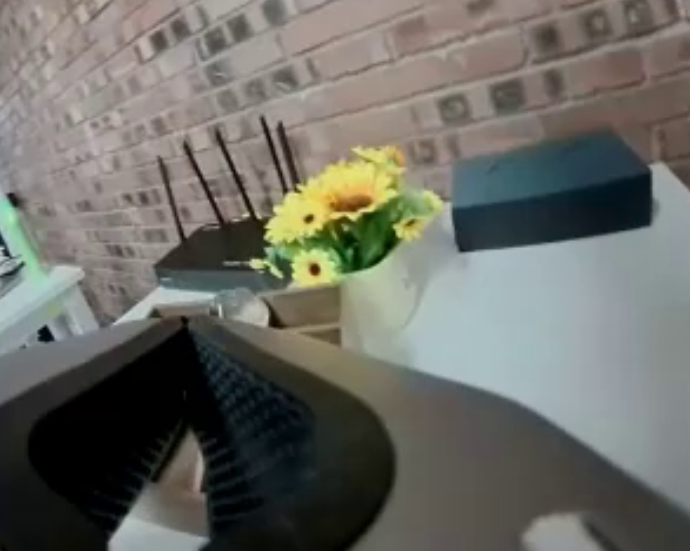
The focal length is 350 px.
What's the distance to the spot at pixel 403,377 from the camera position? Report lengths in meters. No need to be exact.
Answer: 0.09 m
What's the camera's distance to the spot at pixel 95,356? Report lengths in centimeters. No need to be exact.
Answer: 8 cm
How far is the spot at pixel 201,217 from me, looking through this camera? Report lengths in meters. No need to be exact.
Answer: 0.81 m
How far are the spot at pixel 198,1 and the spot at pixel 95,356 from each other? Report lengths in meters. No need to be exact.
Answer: 0.68 m
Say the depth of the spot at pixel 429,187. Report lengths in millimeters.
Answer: 602 mm
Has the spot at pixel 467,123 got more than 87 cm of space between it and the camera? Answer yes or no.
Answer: no
